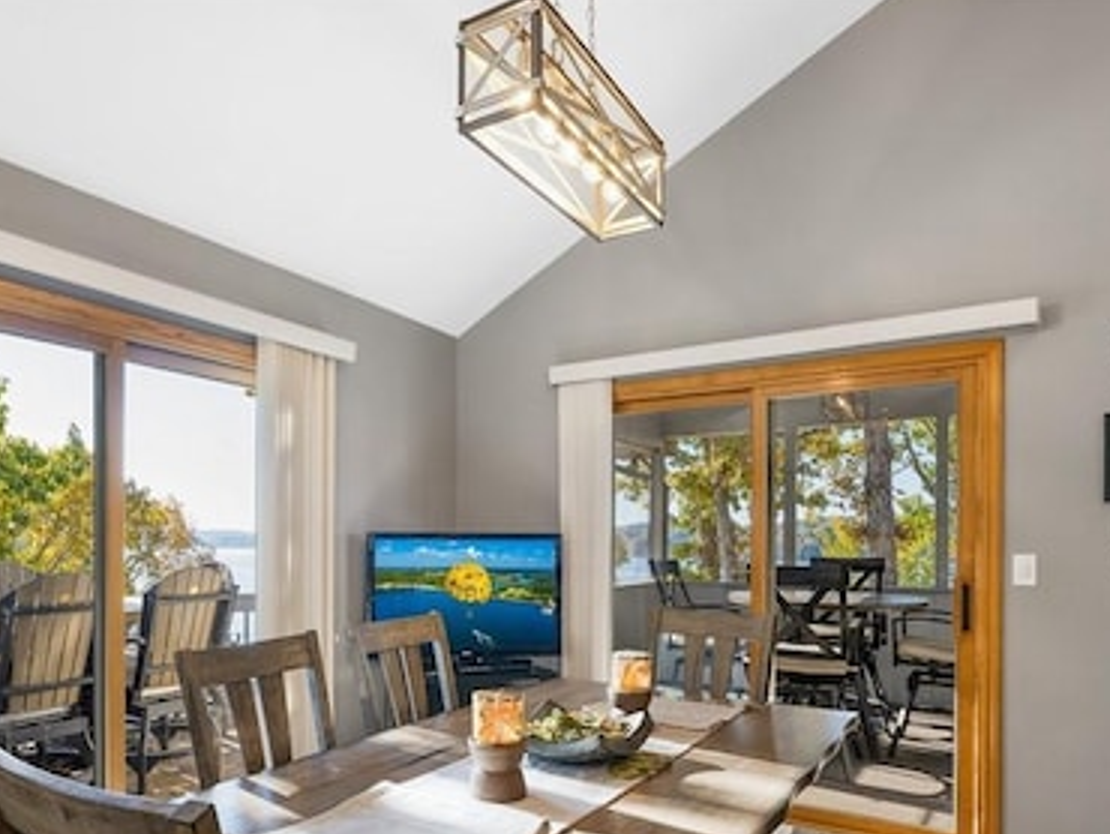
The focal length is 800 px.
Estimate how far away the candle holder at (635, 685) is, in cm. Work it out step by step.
Edges: (632, 650), (632, 714)
Physical span ~ 16.9 cm
Span in the image = 714 - 650 = 64 px
Distance = focal length * physical span / span in the image = 800 * 16.9 / 64 = 211.2 cm
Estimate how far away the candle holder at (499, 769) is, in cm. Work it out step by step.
Edges: (499, 743), (499, 803)
Physical span ~ 12.0 cm
Span in the image = 803 - 743 = 60 px
Distance = focal length * physical span / span in the image = 800 * 12.0 / 60 = 160.0 cm
